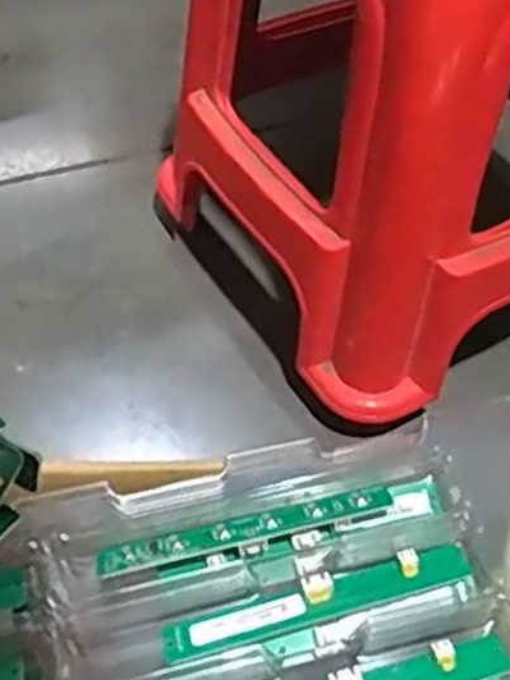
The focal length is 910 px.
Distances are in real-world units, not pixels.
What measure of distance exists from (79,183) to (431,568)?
0.772 m

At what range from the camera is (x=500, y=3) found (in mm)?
537

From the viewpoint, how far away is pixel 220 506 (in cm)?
44.5

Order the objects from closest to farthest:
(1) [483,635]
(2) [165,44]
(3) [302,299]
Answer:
(1) [483,635], (3) [302,299], (2) [165,44]

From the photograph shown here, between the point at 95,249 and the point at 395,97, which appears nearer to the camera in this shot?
the point at 395,97

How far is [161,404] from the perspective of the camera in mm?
903

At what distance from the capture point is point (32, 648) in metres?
0.401

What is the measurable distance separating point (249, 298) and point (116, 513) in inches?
20.76

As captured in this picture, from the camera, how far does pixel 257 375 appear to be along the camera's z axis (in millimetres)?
890

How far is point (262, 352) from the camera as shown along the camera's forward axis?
89.6 centimetres

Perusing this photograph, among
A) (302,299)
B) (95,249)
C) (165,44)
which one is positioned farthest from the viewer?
(165,44)

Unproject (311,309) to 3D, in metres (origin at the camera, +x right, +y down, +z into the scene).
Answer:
(0.048, -0.026, 0.775)

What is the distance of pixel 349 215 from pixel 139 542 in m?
0.367

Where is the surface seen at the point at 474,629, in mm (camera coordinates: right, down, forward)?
(95, 125, 400)

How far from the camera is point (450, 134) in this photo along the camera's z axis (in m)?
0.625

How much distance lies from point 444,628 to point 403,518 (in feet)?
0.197

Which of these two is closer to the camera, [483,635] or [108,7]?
[483,635]

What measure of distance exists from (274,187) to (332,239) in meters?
0.078

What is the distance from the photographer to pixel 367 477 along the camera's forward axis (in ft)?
1.477

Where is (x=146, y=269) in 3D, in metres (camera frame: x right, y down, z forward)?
(-0.116, -0.077, 0.986)

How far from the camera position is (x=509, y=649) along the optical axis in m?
0.393

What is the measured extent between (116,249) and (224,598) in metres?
0.647
